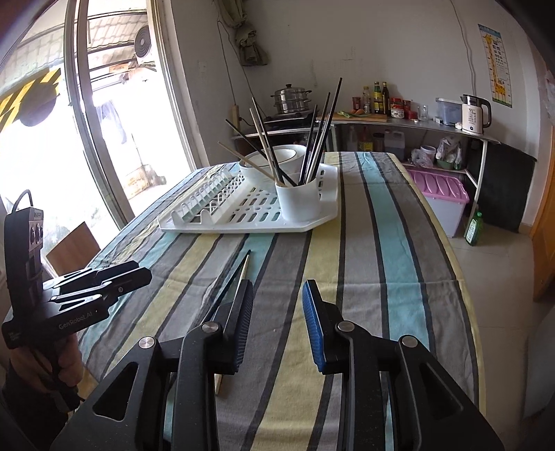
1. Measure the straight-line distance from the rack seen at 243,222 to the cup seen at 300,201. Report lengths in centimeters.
11.5
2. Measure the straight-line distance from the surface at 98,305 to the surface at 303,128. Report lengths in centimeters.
131.3
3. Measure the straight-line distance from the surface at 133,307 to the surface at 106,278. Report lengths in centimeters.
10.9
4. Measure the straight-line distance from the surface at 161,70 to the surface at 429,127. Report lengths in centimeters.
170.0
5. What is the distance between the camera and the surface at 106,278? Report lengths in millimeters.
175
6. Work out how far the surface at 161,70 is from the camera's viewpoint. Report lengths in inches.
37.4
